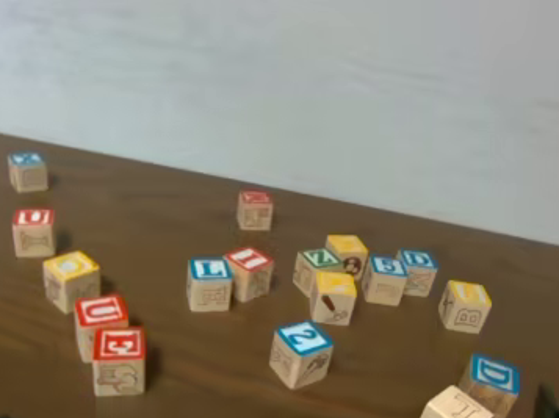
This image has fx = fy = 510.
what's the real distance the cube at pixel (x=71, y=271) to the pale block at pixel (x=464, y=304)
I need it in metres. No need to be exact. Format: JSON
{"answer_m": 0.30}
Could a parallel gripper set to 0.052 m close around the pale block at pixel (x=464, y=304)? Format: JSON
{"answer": true}
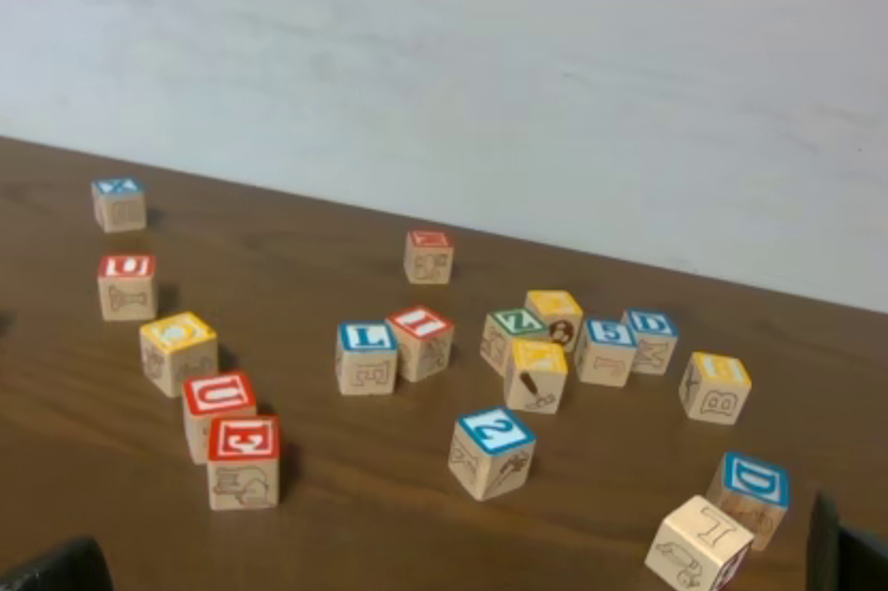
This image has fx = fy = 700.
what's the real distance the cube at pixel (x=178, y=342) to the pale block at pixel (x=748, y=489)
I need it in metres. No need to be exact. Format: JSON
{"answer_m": 0.29}
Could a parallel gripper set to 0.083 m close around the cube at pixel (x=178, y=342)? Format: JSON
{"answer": true}
